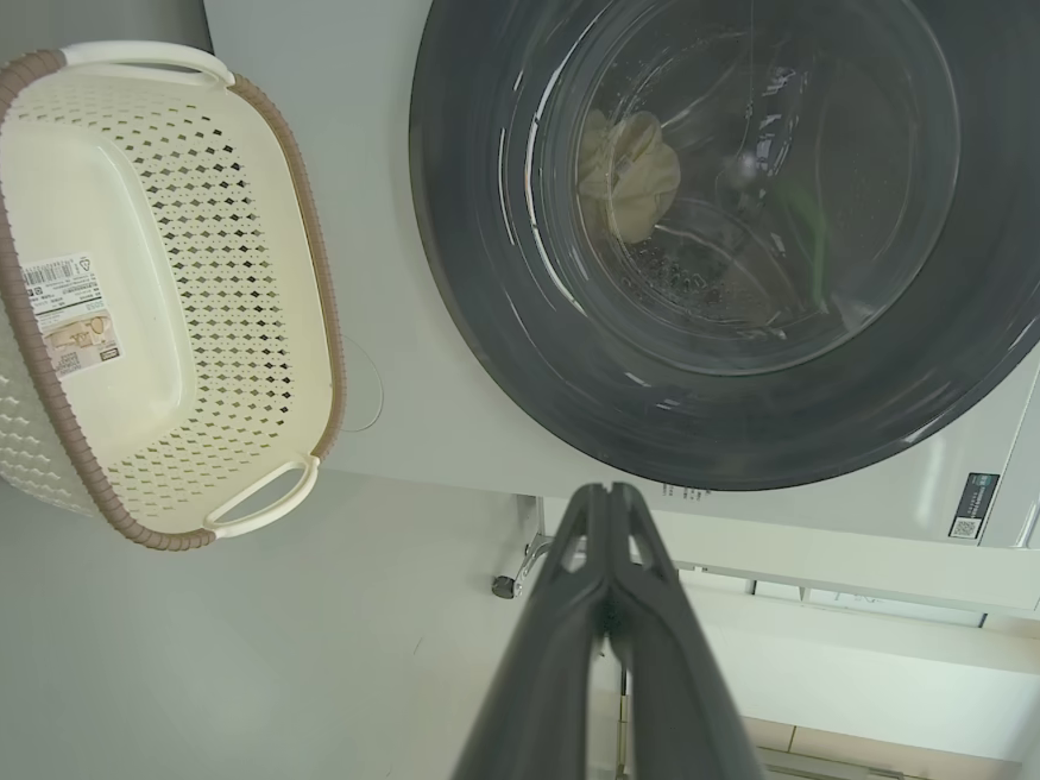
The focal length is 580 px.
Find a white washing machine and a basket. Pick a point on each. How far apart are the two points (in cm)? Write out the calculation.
White washing machine: at (790, 259), depth ~ 45.6 cm
Basket: at (94, 200), depth ~ 39.4 cm
Gap across the image ~ 51.0 cm
Depth gap = 45.6 - 39.4 = 6.2 cm
Straight-line distance = sqrt(gap across the image**2 + depth gap**2) = sqrt(51.0**2 + 6.2**2) = 51.4 cm
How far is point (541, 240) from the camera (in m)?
0.467
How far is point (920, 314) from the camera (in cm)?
42.2
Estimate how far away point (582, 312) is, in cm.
48.2
